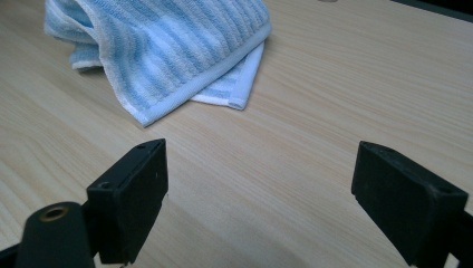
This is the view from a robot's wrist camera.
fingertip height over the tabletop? roughly 4.5 cm
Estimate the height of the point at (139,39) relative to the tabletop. roughly 3.5 cm
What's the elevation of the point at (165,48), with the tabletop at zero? roughly 3.0 cm
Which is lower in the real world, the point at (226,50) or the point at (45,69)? the point at (45,69)
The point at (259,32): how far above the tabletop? roughly 2.3 cm
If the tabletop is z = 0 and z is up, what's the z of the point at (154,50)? roughly 2.8 cm
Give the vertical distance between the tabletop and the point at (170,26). roughly 3.9 cm
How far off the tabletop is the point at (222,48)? roughly 2.5 cm
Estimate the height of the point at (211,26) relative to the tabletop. roughly 3.9 cm
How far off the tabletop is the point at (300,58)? roughly 0.0 cm
